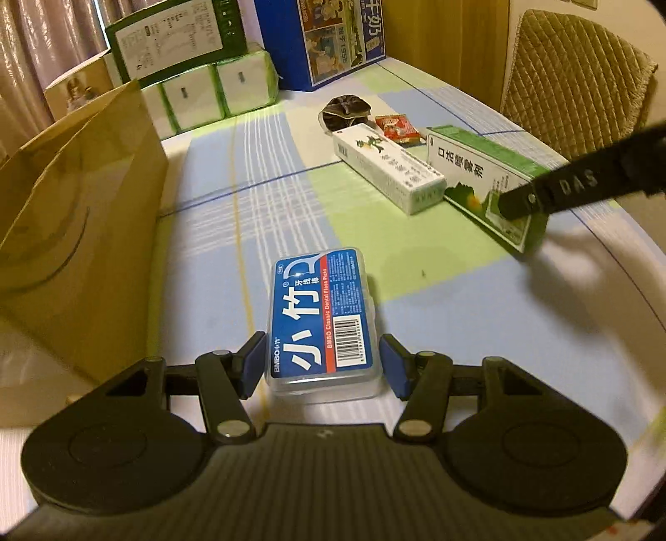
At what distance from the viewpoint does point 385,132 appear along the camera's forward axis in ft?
1.084

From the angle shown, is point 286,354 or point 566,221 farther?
point 566,221

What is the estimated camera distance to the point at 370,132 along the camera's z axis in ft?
0.986

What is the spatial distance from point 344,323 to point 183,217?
0.733ft

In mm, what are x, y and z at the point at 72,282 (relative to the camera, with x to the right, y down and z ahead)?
(-134, 10, 125)

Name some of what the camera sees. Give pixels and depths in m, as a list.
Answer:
- cardboard box (83, 200): 0.151 m
- floss box (323, 318): 0.149 m

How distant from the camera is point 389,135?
32.9 centimetres

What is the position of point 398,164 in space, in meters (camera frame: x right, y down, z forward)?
(0.064, -0.087, 0.256)

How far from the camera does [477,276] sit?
20.2 cm

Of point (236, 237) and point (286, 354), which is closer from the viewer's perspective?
point (286, 354)

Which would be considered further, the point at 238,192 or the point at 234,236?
the point at 238,192

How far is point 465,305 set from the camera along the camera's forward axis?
188mm

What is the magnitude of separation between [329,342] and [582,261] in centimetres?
22.2

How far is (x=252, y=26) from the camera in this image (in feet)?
1.537

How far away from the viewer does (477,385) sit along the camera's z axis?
0.287 feet

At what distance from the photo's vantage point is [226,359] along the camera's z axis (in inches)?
4.11

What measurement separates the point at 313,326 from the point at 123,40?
49.2 cm

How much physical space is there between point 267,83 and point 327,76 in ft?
0.414
